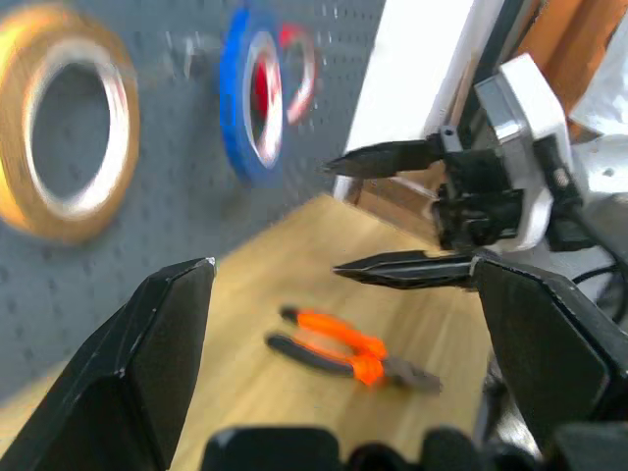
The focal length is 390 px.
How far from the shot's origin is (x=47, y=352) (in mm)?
265

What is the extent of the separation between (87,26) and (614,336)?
0.776 feet

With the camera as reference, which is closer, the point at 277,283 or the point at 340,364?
the point at 340,364

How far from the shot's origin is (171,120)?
0.906 feet

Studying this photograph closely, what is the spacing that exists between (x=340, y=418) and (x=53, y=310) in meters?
0.223

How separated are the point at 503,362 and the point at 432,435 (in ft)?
0.156

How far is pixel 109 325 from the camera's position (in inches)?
2.69

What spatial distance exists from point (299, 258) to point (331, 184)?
8.04 inches

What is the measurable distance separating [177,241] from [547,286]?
0.317m

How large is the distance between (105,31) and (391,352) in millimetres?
333

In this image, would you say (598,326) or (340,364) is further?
(340,364)

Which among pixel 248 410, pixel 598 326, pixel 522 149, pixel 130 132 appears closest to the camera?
pixel 598 326

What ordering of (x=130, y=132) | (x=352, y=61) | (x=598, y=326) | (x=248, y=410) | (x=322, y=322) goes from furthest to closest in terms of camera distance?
(x=352, y=61)
(x=322, y=322)
(x=248, y=410)
(x=130, y=132)
(x=598, y=326)

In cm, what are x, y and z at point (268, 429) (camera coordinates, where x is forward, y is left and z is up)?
(5.2, 0.6, -2.6)

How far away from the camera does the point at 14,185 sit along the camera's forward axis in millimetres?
177

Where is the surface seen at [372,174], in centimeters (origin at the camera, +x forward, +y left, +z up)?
(26.6, -4.1, 4.4)

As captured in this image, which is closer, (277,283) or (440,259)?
(440,259)

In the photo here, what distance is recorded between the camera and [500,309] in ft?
0.300

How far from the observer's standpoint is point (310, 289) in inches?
16.30

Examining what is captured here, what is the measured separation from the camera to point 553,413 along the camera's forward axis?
0.232 ft

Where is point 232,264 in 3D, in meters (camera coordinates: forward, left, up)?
(0.416, 0.087, -0.029)

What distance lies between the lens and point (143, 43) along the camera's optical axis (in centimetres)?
22.7

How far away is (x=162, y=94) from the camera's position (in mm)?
258
